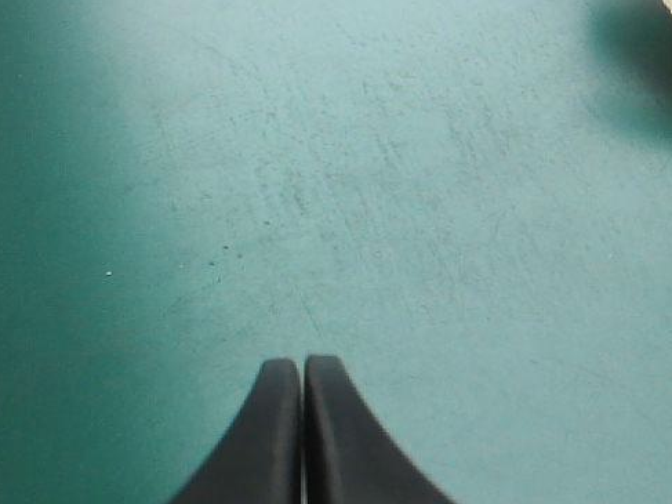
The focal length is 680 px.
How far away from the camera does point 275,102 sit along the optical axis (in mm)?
468

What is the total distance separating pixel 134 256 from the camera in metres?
0.39

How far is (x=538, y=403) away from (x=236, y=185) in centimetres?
21.3

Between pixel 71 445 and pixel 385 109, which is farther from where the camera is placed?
pixel 385 109

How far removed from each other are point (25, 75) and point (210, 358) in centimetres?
26.7

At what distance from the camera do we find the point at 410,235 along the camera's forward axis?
1.337 ft

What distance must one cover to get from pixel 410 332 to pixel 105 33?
32.7cm

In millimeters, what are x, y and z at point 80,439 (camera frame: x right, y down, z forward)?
(-123, 90, 327)

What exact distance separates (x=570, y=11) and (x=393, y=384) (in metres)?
0.35

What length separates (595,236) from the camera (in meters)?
0.41

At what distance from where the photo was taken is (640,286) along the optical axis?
39.6 cm

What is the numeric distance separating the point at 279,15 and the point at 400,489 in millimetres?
496

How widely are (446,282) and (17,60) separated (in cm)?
34.6

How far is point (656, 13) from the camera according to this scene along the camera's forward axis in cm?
54.7

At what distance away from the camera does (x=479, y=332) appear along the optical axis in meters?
0.37

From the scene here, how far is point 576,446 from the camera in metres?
0.34

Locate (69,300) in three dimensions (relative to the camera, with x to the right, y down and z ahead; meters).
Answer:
(-0.147, 0.027, 0.371)

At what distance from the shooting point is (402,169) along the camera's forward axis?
0.44 m

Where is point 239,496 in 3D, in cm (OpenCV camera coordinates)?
(-1.1, 2.7, 7.6)

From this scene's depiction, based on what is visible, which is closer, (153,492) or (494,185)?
(153,492)

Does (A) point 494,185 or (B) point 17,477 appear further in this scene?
(A) point 494,185
